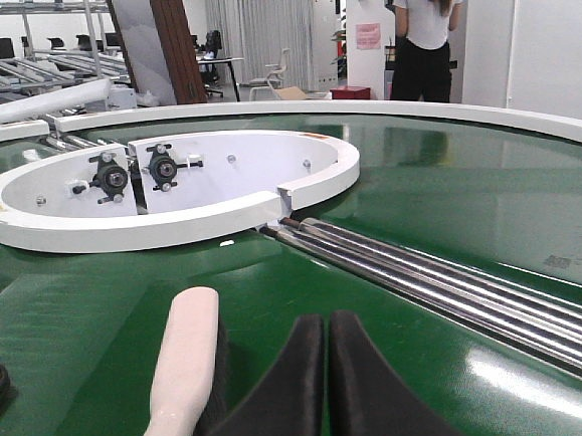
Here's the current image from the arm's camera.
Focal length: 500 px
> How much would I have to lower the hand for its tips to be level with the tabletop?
0.178 m
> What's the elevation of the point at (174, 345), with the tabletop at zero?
0.057 m
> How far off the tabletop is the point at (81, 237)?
0.027 m
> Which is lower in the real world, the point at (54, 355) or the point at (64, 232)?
the point at (54, 355)
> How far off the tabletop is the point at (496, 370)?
0.000 m
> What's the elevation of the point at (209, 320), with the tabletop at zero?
0.055 m
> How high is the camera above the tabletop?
0.249 m
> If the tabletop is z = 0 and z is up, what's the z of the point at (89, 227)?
0.038 m
